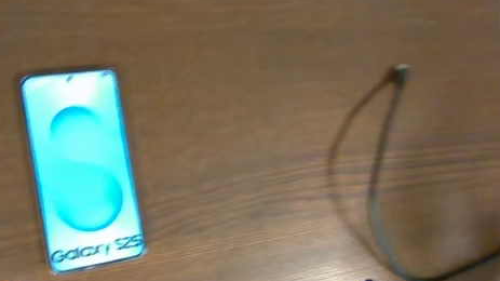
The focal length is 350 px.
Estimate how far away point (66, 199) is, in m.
0.26
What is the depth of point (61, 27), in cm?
27.6
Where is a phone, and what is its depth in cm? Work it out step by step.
Location: (72, 106)
Edges: (67, 72), (98, 265)
Apparent span = sqrt((98 - 67)**2 + (265 - 72)**2) = 195 px
Real span ~ 14.9 cm
Depth = focal length * real span / apparent span = 350 * 14.9 / 195 = 26.7 cm
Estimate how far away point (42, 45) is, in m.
0.27
